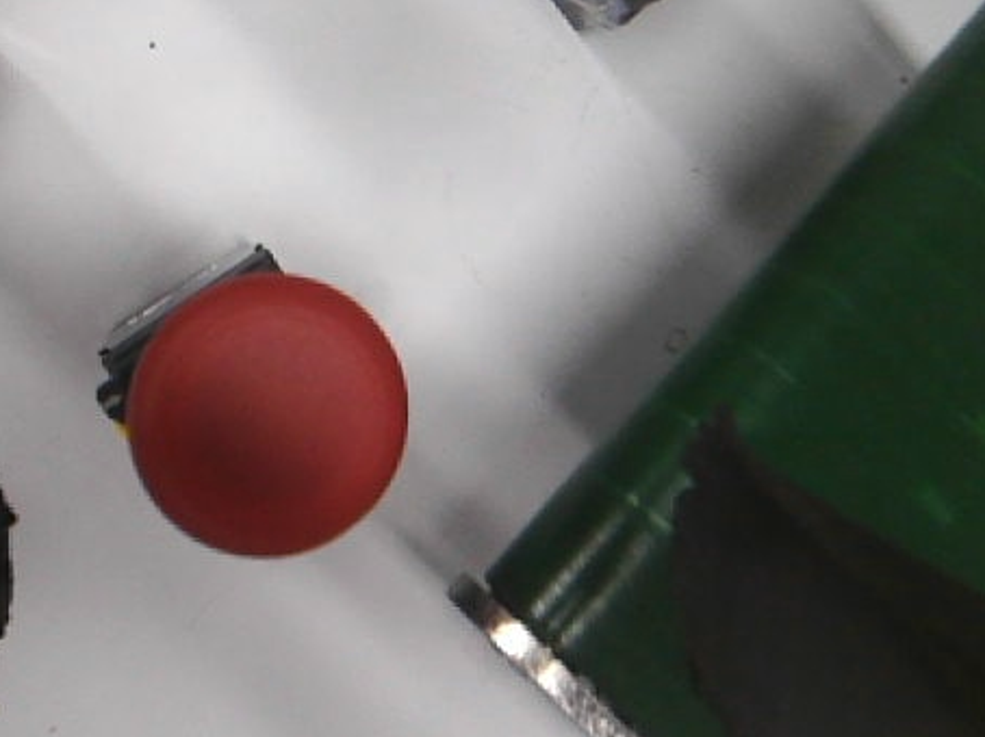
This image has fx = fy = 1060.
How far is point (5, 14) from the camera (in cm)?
20.3
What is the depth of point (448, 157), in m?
0.22
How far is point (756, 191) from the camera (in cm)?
24.0
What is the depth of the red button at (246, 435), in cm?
14.3
